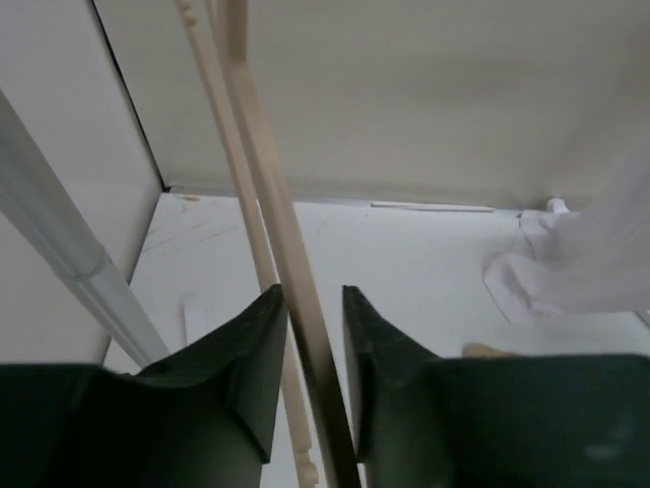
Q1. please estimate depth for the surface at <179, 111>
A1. About 60.6 centimeters.

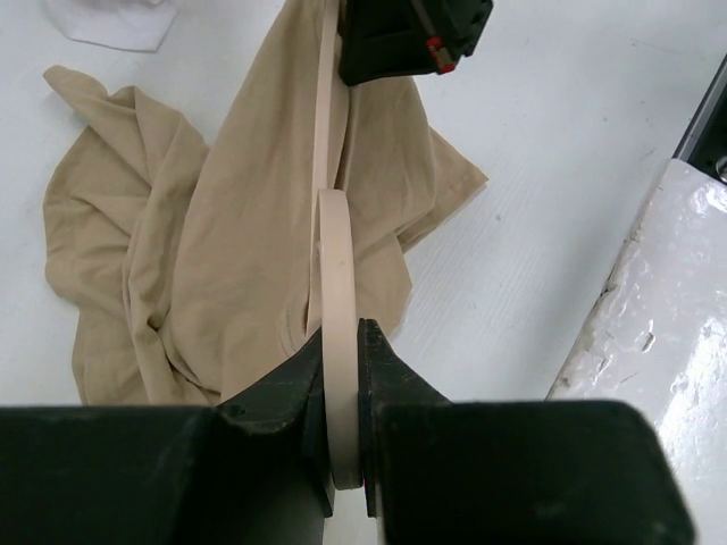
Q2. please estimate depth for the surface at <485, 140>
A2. About 42.2 centimeters.

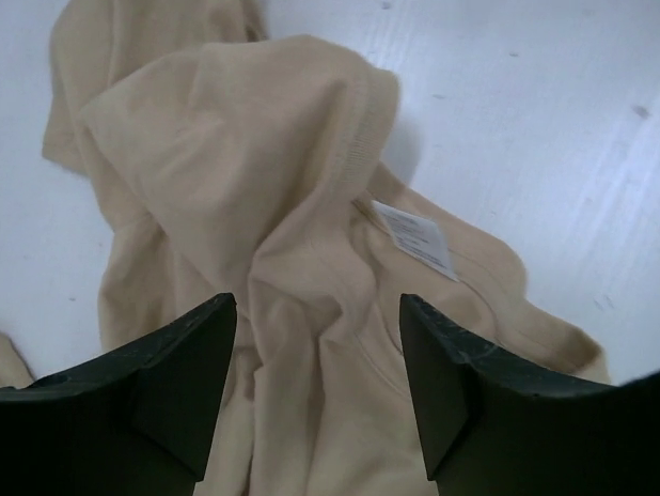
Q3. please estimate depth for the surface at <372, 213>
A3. About 18.5 centimeters.

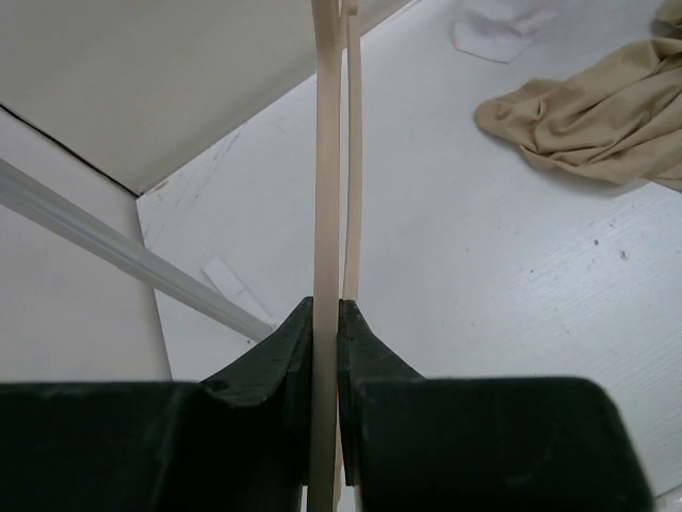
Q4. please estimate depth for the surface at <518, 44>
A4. About 56.2 centimeters.

